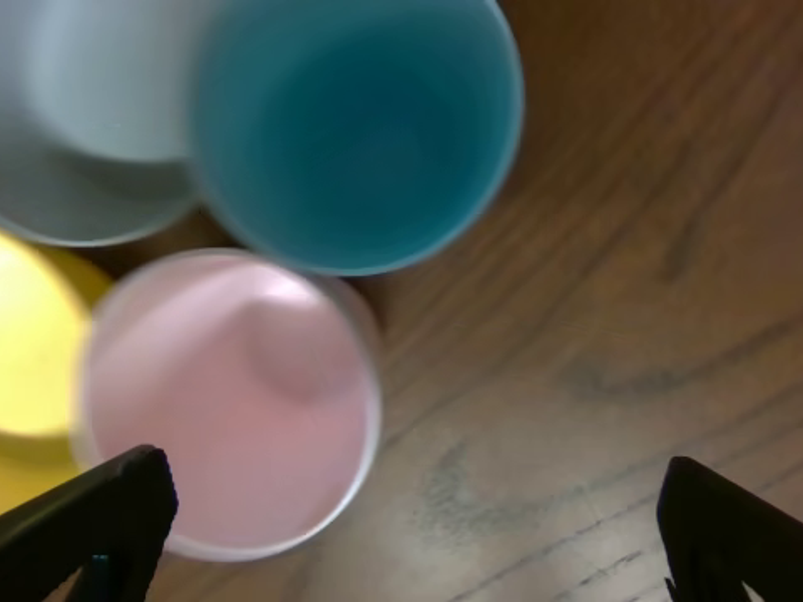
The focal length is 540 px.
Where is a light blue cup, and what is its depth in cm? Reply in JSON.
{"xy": [358, 102], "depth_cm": 19.2}
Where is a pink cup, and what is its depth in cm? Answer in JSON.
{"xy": [230, 378], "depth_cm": 19.8}
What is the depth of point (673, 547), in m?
0.090
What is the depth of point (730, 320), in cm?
19.8
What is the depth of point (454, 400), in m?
0.210
